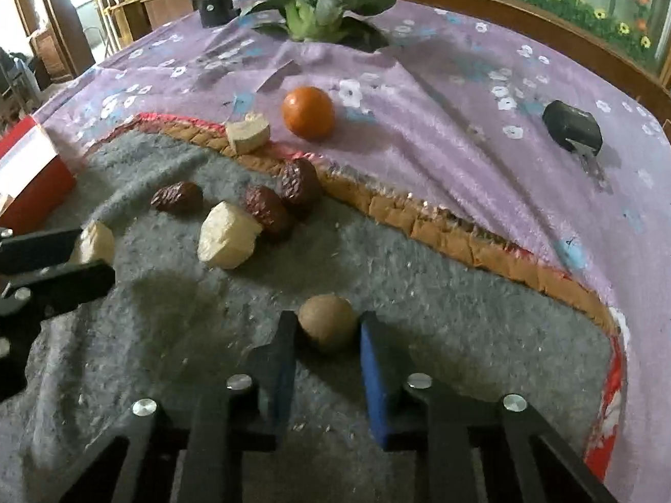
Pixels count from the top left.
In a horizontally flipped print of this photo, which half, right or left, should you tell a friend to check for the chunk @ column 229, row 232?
right
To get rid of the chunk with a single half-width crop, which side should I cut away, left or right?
left
